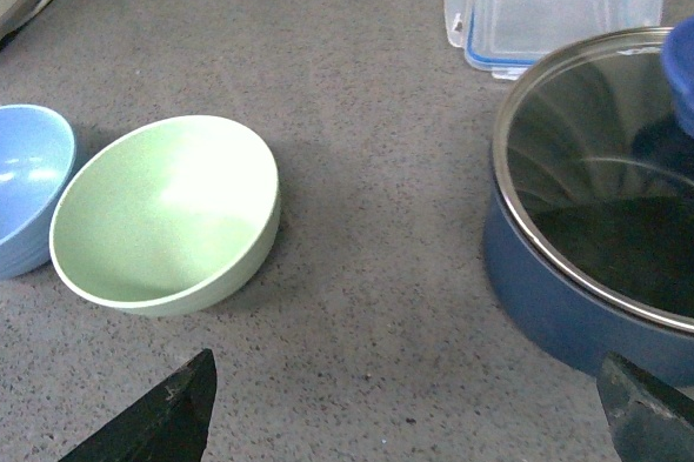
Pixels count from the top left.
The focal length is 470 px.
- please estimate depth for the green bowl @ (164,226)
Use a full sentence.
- By my estimate, the green bowl @ (164,226) is 33 cm from the camera.
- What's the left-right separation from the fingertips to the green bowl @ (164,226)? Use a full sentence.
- The left/right displacement of the green bowl @ (164,226) relative to the tool tip is 15 cm left.
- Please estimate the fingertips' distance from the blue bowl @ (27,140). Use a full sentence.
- The blue bowl @ (27,140) is located 37 cm from the end effector's fingertips.
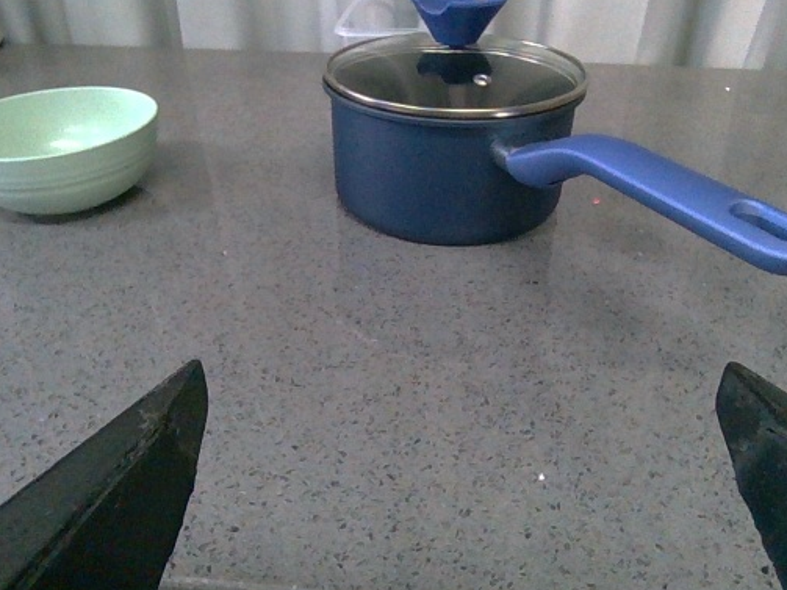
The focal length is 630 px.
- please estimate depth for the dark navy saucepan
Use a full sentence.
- By my estimate, the dark navy saucepan is 35 cm from the camera.
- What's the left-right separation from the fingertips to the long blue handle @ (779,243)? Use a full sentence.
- The left/right displacement of the long blue handle @ (779,243) relative to the tool tip is 12 cm right.
